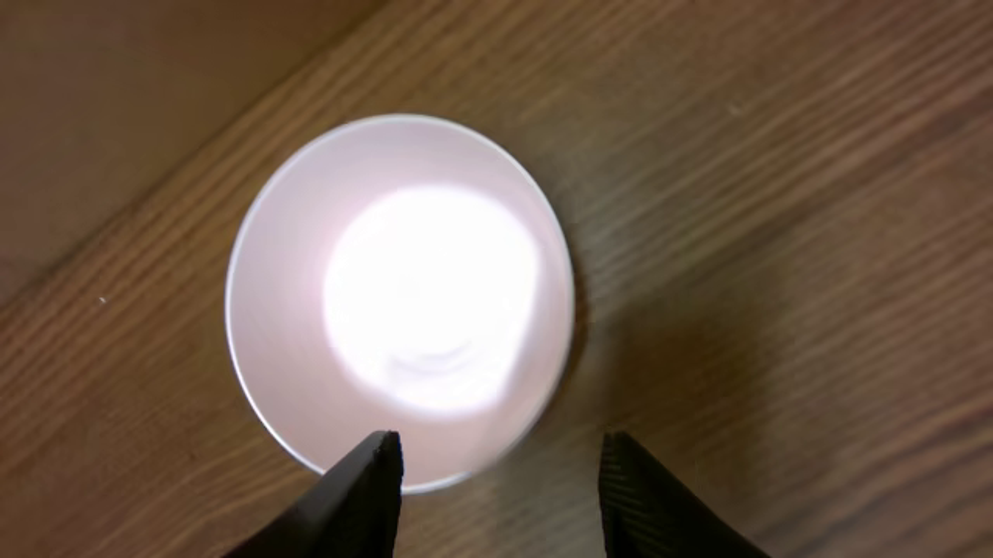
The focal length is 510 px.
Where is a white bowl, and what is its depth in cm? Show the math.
Location: (397, 296)
Opposite edges: (232, 261), (570, 340)
Span in the image = √((570 − 232)² + (340 − 261)²) = 347 px
True span ≈ 12.5 cm
Distance = focal length × true span / span in the image = 510 × 12.5 / 347 = 18.4 cm
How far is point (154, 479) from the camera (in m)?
0.233
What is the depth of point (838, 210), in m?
0.173
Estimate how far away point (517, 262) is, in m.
0.192
